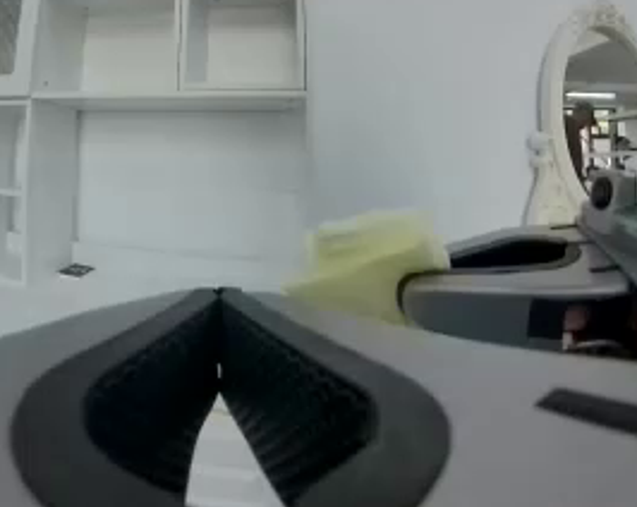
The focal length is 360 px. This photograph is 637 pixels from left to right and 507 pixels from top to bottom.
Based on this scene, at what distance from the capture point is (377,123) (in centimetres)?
99.0

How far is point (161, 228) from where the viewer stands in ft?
3.314

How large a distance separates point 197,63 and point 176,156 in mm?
297

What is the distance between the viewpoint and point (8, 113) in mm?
766

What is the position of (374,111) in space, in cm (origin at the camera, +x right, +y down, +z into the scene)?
(17.1, -38.4, 98.0)

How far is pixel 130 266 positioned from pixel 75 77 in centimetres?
61.0

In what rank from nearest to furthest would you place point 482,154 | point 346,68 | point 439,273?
point 439,273 → point 346,68 → point 482,154

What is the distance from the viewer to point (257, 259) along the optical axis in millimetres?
1049

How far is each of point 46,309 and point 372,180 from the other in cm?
89.3

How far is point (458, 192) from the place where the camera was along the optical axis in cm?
106.4

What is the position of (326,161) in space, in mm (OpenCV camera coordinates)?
(29, -250, 1002)

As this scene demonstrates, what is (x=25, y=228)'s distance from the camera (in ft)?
2.387

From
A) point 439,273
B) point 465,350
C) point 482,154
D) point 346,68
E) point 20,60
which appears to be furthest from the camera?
point 482,154

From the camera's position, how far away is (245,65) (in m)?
0.899

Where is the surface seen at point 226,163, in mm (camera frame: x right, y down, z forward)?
(-254, -246, 980)

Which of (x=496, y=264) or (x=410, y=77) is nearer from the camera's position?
(x=496, y=264)

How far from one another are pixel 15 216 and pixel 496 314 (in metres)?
1.258

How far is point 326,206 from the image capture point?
103.4 centimetres

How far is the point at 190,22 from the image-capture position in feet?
2.201

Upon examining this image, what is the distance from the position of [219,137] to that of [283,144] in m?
0.187

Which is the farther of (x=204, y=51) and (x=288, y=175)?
(x=288, y=175)

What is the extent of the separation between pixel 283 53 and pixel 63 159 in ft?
2.379

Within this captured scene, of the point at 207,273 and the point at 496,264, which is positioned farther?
the point at 207,273
